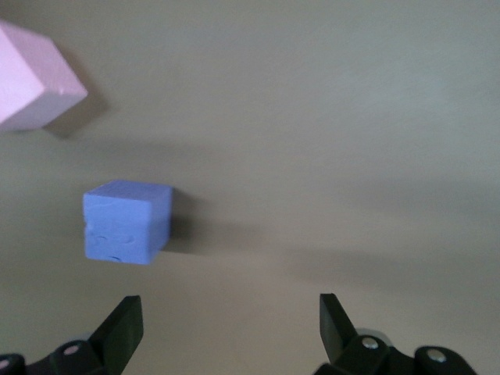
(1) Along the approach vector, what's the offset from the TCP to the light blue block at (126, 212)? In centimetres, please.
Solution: 8.9
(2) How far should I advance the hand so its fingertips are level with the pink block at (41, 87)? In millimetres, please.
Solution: 76
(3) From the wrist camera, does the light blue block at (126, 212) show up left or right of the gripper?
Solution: left
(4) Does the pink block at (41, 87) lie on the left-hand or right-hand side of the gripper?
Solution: left
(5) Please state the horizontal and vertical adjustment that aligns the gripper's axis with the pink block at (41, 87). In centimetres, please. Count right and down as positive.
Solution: [-14.6, -12.7]
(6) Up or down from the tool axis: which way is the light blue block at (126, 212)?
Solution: up
